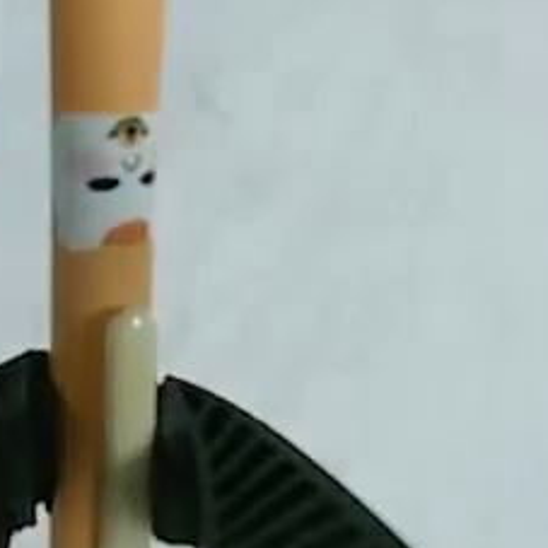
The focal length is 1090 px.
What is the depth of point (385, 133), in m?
0.247
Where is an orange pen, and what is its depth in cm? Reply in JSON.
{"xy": [107, 13], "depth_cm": 11.0}
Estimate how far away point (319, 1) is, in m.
0.238
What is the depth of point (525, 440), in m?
0.271
